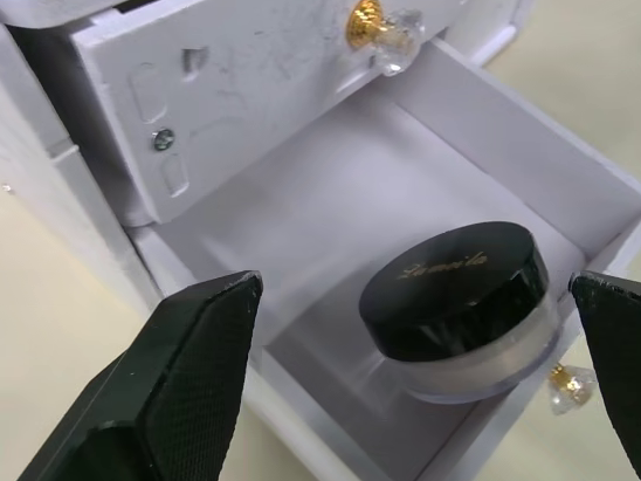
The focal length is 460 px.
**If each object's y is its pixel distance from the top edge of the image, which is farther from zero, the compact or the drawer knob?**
The compact

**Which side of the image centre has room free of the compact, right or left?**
Left

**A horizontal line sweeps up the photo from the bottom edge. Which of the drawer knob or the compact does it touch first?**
The compact

